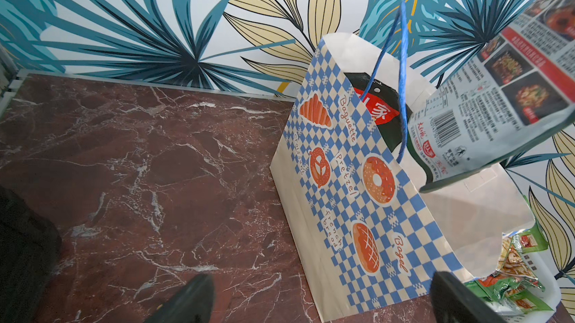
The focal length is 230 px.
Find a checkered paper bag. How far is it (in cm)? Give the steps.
Location: (373, 245)
Endpoints: (310, 64), (398, 302)
Apparent size = √((398 - 310)² + (302 - 64)²) = 254 px
Actual size ≈ 28.2 cm
Distance from the camera = focal length × actual size / apparent size = 230 × 28.2 / 254 = 25.5 cm
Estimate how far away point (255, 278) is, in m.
0.363
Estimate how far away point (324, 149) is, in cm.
30.7
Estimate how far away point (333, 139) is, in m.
0.288
